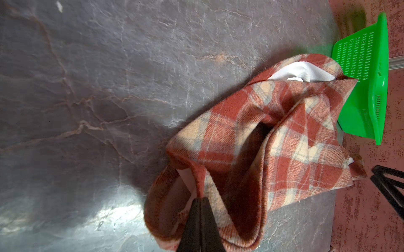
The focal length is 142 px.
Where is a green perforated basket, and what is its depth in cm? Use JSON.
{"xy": [360, 55], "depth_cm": 36.5}
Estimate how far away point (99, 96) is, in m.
0.106
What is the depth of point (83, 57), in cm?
9.9
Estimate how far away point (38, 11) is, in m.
0.086
